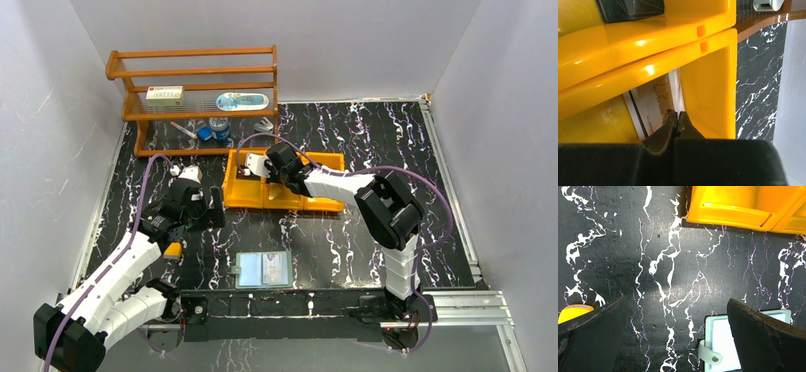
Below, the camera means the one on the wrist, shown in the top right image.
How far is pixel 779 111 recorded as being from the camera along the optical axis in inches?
19.10

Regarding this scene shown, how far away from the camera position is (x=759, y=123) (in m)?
0.416

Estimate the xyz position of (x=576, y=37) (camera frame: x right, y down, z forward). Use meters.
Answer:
(-0.061, -0.032, 0.099)

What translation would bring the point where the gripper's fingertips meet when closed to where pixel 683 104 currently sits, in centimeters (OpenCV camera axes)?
(0.5, -0.5, 5.4)

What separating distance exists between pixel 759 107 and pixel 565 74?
1.274 ft

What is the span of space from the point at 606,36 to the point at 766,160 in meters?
0.088

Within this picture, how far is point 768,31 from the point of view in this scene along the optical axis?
0.988 ft

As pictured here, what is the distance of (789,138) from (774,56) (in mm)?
306

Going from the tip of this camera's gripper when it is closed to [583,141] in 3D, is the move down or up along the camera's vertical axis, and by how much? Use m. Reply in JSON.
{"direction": "down", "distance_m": 0.024}

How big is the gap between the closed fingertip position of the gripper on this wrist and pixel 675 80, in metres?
0.047

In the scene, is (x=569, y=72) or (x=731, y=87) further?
(x=731, y=87)

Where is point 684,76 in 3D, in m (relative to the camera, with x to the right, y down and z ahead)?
(0.003, -0.018, 0.177)

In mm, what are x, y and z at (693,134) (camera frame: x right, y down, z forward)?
(6, 22, 90)

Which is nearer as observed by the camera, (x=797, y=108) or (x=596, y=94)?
(x=596, y=94)

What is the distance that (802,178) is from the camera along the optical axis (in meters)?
0.545

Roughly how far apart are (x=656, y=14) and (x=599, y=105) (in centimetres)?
9.6

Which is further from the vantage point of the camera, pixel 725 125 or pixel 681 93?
pixel 681 93

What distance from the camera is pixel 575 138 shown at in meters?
0.145

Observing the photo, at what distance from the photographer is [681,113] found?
0.136 m

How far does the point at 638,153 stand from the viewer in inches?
1.32

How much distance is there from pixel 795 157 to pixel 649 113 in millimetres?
567

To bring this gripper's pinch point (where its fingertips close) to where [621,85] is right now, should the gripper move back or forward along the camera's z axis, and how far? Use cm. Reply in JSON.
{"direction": "back", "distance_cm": 7.3}

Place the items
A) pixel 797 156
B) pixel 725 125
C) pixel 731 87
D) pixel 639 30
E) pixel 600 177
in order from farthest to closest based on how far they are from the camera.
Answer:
1. pixel 797 156
2. pixel 725 125
3. pixel 731 87
4. pixel 639 30
5. pixel 600 177

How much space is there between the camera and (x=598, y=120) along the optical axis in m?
0.153

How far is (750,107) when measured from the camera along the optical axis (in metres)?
0.349

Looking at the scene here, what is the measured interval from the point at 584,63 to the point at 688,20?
6.4 centimetres

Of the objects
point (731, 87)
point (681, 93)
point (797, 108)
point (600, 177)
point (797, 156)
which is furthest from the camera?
point (797, 156)
